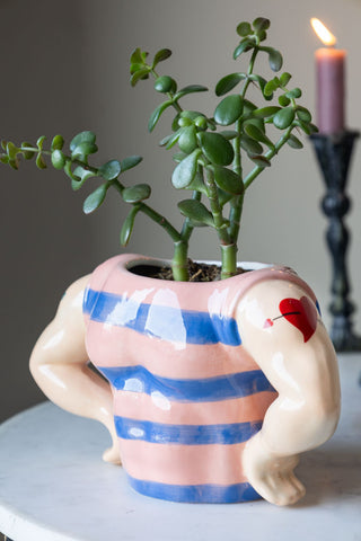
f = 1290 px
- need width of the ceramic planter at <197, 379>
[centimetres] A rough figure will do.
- 20 centimetres, roughly.
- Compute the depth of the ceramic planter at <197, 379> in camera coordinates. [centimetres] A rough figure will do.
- It's about 86 centimetres away.
